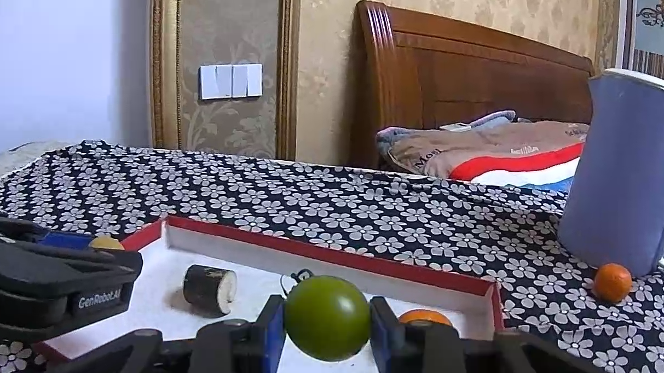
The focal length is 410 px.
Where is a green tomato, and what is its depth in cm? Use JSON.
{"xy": [324, 309], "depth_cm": 12.7}
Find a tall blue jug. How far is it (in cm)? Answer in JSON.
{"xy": [619, 215], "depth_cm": 38.5}
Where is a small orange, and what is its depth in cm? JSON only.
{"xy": [613, 279], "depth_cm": 33.5}
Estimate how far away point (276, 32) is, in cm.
107.2
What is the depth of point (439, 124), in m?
1.389
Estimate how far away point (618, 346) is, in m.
0.273
